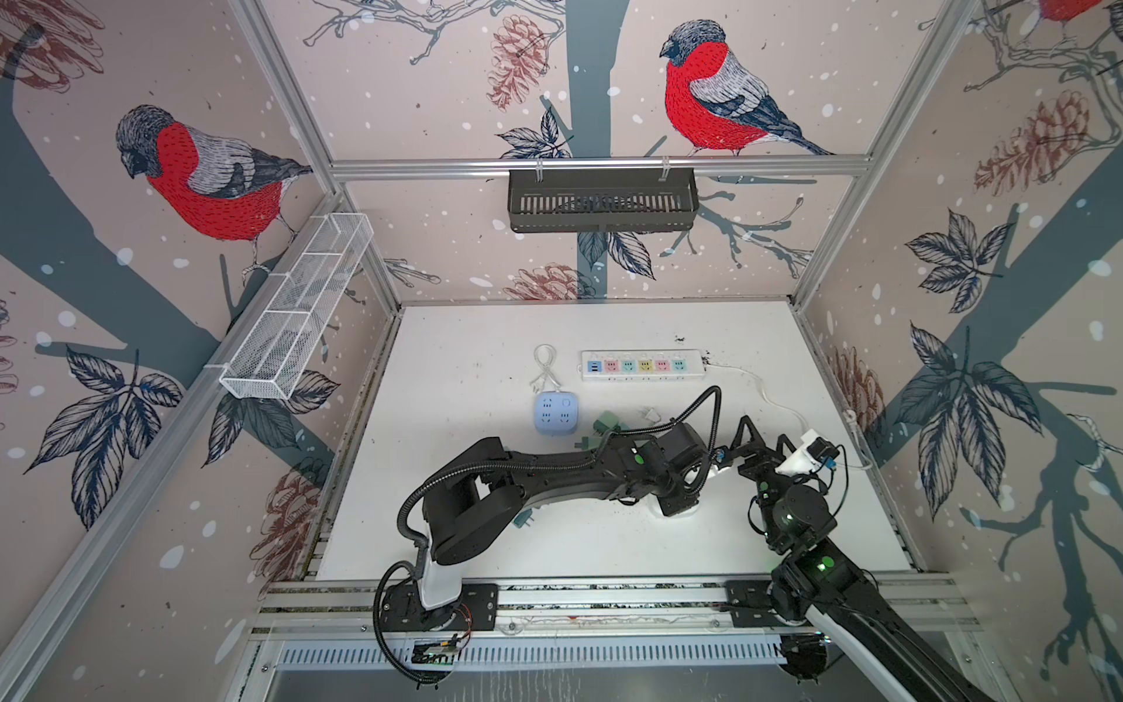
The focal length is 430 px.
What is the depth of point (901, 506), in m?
0.893
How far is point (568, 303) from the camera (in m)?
1.288
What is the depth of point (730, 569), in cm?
80.8
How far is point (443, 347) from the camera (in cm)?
114.1
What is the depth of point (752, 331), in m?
1.166
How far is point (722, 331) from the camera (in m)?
1.167
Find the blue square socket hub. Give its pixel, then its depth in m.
(555, 412), 0.975 m
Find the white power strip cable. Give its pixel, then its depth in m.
(774, 405), 1.010 m
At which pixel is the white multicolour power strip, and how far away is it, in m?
(596, 365), 1.063 m
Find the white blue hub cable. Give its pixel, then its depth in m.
(544, 354), 1.113 m
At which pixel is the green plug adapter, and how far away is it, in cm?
(608, 420), 97.9 cm
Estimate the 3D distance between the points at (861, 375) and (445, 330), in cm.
106.0
